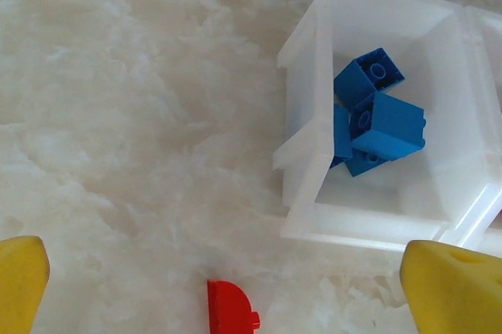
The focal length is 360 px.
Prompt: In the camera's image, would moving the red curved lego seen at [234, 322] straight to the right head it toward the blue brick seen at [387, 124]?
Response: Yes.

Prompt: Would the blue brick seen at [387, 124] be right of centre in a horizontally flipped copy of this image?
Response: No.

